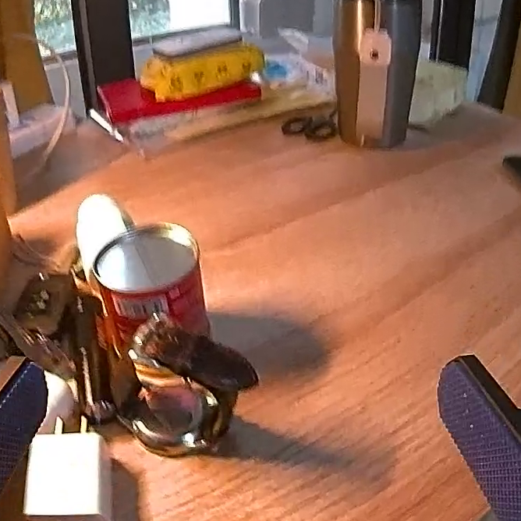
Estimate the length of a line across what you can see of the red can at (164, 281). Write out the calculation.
True size ≈ 4.9 cm
Edge pixels: (102, 295), (201, 273)
Size in the image = √((201 - 102)² + (295 - 273)²) = 101 px
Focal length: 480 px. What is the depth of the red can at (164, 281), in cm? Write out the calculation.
Distance = focal length × true size / size in the image = 480 × 4.9 / 101 = 23.3 cm
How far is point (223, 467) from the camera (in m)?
0.198
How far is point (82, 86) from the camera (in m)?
0.689
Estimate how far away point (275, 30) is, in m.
2.279
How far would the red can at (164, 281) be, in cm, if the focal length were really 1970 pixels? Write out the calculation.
Distance = focal length × true size / size in the image = 1970 × 4.9 / 101 = 95.6 cm
